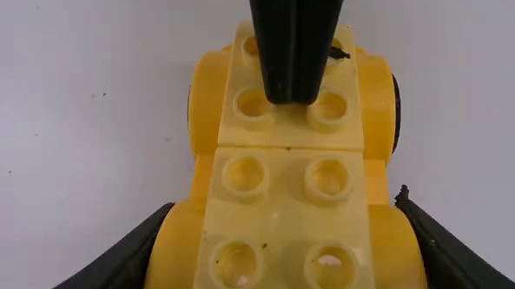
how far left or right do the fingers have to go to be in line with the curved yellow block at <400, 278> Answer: Right 0.019 metres.
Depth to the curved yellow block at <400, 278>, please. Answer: 0.057 metres.
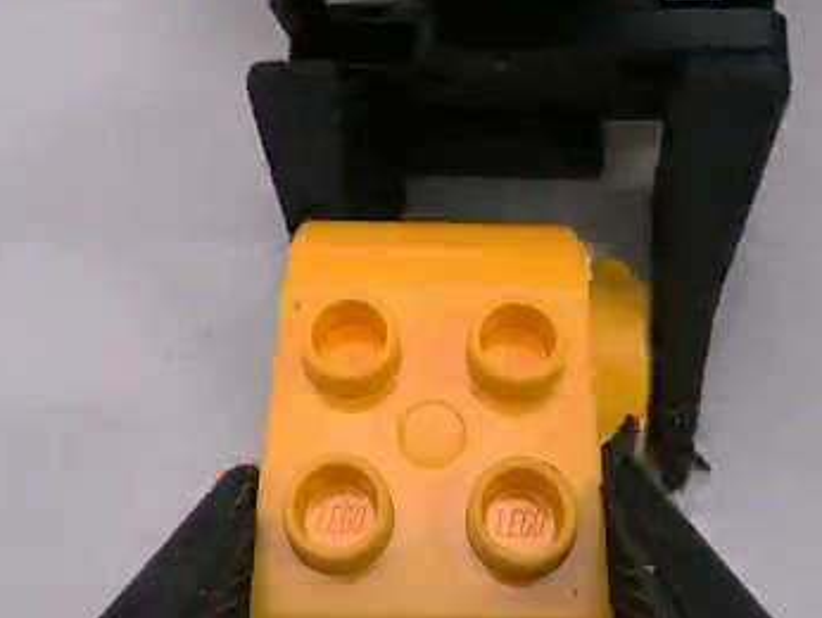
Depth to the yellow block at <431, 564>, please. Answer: 0.083 metres.
